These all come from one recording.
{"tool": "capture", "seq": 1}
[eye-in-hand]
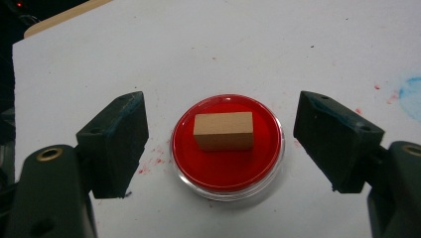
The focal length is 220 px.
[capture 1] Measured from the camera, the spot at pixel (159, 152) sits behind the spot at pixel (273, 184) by 0.028 metres.
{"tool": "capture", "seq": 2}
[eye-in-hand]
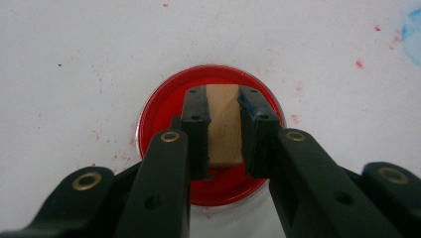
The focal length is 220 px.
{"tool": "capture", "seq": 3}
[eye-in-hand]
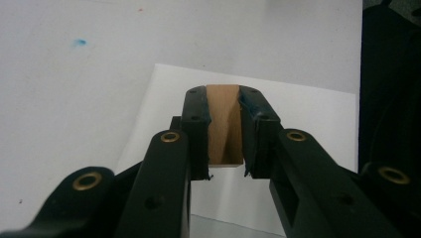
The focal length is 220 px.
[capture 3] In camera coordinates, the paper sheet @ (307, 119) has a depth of 0.147 metres.
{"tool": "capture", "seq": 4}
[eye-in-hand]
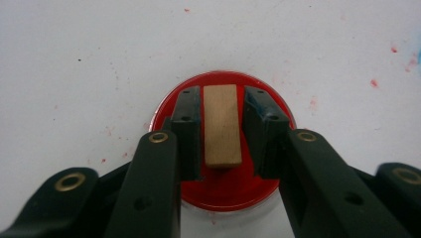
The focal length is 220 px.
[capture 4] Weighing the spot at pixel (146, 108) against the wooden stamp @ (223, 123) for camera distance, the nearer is the wooden stamp @ (223, 123).
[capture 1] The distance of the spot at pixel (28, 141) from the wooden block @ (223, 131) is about 0.193 metres.
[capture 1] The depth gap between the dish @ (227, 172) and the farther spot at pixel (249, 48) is 0.083 metres.
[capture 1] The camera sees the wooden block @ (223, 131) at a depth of 0.127 metres.
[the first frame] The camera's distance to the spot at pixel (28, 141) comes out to 0.200 metres.
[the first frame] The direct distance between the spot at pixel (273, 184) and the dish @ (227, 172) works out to 0.032 metres.
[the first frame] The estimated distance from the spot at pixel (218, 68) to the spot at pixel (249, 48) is 0.040 metres.
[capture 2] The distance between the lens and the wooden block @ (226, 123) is 0.102 metres.
